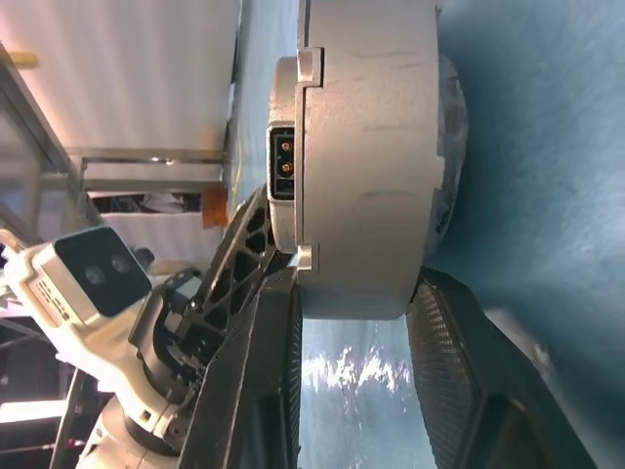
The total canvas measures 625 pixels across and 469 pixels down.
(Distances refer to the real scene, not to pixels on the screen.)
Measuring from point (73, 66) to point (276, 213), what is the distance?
912 mm

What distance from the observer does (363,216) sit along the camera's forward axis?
0.07 metres

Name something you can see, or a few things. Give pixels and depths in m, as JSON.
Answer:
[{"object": "housing", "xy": [366, 147], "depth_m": 0.071}]

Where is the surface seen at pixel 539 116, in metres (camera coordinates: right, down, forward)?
(0.050, -0.025, 0.082)

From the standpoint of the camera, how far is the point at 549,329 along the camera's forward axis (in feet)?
0.26

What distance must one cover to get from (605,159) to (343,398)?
16.1 centimetres

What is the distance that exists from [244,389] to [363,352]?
11.6 cm

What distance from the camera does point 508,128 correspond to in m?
0.09

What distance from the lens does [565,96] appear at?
76 mm

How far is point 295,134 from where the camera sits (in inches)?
2.87

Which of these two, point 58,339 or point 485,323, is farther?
point 58,339

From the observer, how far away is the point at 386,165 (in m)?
0.07

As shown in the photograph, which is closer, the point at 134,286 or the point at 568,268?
the point at 568,268

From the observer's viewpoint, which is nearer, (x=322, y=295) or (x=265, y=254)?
(x=322, y=295)

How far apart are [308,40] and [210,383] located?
6.5 centimetres

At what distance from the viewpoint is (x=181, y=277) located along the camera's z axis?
17.5 cm

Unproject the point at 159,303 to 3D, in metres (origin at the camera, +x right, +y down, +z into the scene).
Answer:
(-0.063, 0.029, 0.165)

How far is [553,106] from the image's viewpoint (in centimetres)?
7.9
